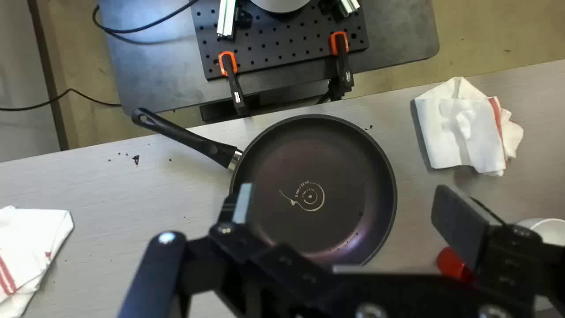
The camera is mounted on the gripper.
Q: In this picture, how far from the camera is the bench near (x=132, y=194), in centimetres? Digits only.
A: 64.9
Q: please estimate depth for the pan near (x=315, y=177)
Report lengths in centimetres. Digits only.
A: 65.5
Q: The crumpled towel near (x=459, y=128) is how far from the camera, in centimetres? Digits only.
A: 66.5
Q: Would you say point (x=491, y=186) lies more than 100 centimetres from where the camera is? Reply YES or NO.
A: NO.
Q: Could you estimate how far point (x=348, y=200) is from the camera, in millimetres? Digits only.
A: 658
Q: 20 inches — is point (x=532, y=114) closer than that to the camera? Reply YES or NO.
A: NO.
